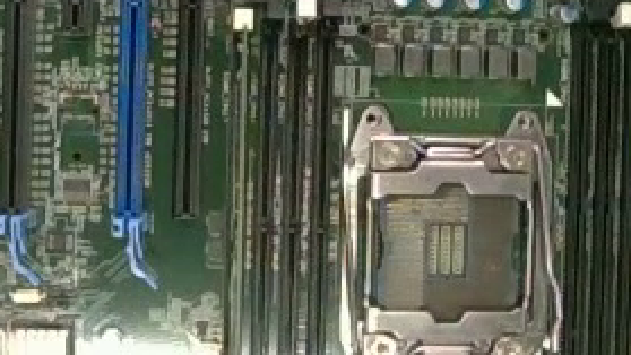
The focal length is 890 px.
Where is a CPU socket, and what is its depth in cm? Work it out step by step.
Location: (448, 272)
Endpoints: (344, 248), (550, 248)
Size in pixels = 550 - 344 = 206 px
Real size ≈ 7.6 cm
Distance from the camera = focal length * real size / size in pixels = 890 * 7.6 / 206 = 32.8 cm
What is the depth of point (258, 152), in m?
0.323
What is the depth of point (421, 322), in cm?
32.2
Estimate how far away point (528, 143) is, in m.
0.324
